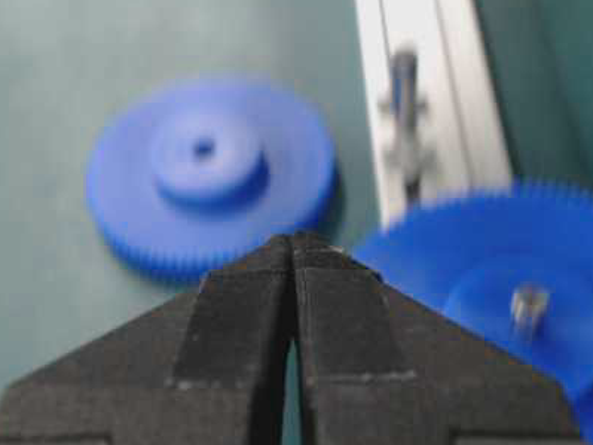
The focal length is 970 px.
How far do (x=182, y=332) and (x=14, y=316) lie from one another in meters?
0.35

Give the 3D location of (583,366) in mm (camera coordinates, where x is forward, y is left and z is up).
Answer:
(323, -97, -49)

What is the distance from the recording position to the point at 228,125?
46.7 cm

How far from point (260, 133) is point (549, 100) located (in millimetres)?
146

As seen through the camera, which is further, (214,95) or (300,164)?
(214,95)

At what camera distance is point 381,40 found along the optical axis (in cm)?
50.4

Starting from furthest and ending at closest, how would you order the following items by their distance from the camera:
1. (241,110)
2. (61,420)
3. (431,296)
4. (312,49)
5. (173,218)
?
(312,49), (241,110), (173,218), (431,296), (61,420)

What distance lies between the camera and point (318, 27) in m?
0.54

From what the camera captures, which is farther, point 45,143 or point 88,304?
point 45,143

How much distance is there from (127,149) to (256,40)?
0.11 metres

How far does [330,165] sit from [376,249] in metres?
0.09

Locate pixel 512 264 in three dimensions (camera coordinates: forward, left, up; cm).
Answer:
(35.2, -7.9, -1.5)

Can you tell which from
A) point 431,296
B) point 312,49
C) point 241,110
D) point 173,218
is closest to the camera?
point 431,296

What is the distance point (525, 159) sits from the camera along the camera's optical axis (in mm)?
462

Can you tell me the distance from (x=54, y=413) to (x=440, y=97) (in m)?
0.41

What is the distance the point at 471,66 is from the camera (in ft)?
1.59

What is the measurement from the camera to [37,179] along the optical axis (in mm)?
488

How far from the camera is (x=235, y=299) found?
0.12 meters

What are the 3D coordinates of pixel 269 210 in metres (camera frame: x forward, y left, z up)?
(0.437, 0.012, 0.005)

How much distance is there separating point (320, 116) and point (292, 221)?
0.06 meters

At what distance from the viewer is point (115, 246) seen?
438 millimetres

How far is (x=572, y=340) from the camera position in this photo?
0.33 meters

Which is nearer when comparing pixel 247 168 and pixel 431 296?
pixel 431 296
